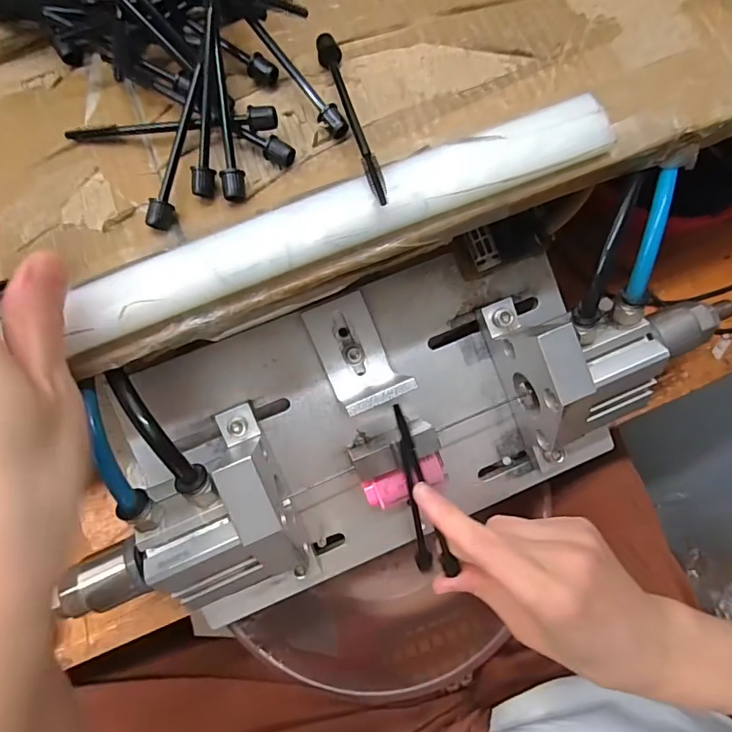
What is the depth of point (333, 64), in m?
0.206
